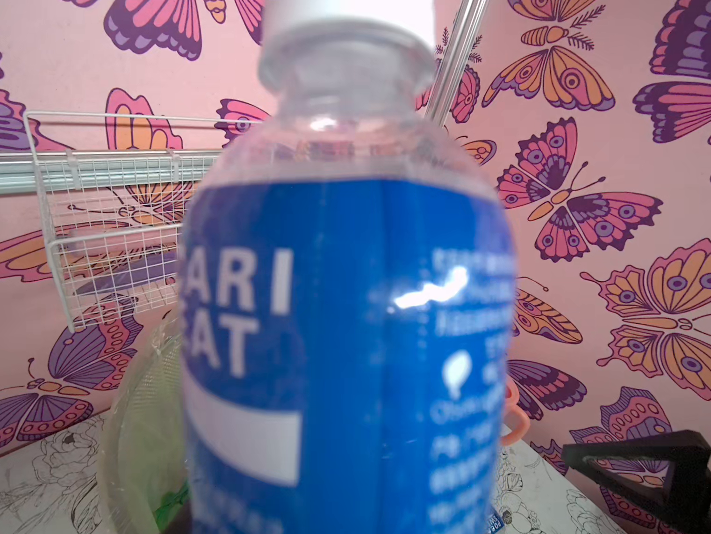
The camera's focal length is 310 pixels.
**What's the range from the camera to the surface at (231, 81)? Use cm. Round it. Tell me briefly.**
The surface at (231, 81) sits 40 centimetres from the camera.

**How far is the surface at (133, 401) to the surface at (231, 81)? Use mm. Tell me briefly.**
The Euclidean distance from the surface at (133, 401) to the surface at (231, 81) measures 372 millimetres.

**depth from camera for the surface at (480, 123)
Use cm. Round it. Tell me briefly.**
The surface at (480, 123) is at a depth of 68 centimetres.

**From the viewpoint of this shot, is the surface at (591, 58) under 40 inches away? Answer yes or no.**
yes

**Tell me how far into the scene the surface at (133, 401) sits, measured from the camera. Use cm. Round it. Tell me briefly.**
The range from the camera to the surface at (133, 401) is 25 centimetres.

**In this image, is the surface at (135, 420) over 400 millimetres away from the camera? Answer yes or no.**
no

